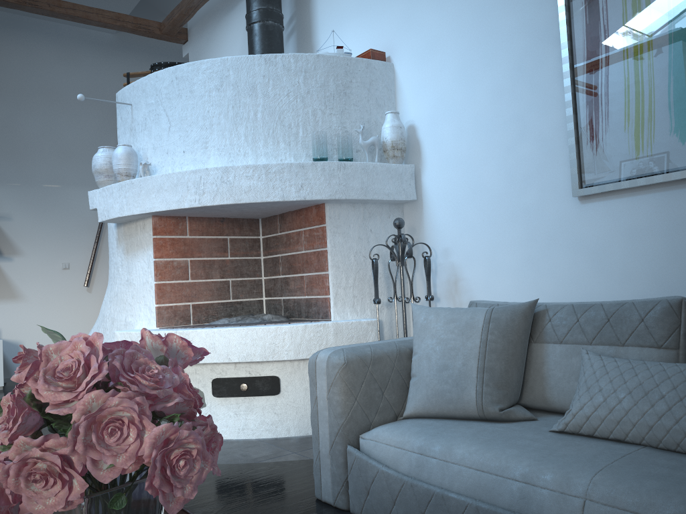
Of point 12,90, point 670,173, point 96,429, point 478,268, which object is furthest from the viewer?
point 12,90

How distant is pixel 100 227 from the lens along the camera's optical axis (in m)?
7.24

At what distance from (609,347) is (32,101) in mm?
7040

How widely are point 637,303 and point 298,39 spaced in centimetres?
365

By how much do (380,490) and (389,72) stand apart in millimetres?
2719

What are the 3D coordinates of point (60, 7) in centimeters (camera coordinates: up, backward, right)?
(229, -543, -258)

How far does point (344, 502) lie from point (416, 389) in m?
0.51

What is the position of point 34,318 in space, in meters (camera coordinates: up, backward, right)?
(-0.70, -6.81, -3.54)

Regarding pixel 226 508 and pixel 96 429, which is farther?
pixel 226 508

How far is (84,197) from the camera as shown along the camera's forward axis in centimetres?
723

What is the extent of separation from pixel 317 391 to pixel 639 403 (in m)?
1.17

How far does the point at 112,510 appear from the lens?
0.56 meters

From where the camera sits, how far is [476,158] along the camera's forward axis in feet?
11.0

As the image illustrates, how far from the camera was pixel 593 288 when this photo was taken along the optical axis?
2.81 meters

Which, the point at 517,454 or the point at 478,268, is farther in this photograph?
the point at 478,268

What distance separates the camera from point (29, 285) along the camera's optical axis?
6805 mm

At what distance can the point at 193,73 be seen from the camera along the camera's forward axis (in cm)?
369

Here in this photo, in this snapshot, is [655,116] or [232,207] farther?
[232,207]

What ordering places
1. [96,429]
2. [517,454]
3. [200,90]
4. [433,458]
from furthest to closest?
[200,90]
[433,458]
[517,454]
[96,429]

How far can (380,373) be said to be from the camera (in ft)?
7.78

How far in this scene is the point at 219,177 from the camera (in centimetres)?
346

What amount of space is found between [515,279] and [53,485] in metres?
2.90

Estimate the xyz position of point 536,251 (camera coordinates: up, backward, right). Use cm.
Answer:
(3, -306, 100)
